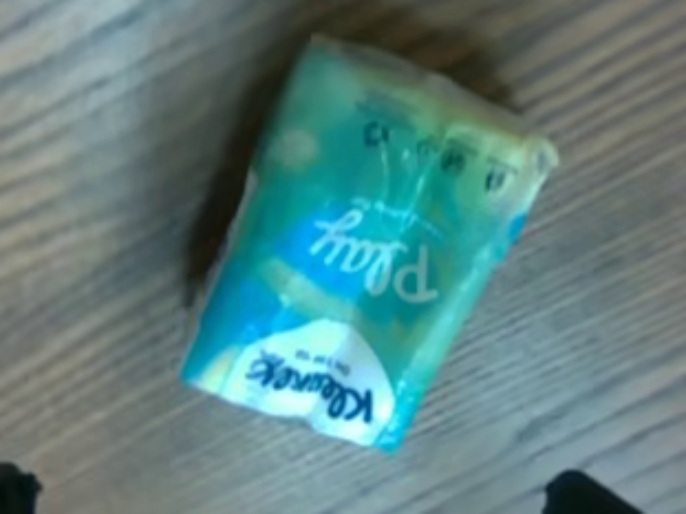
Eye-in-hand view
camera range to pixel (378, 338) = 14.1 cm
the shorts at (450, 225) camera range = not in the image
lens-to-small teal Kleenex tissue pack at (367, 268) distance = 13.5 cm
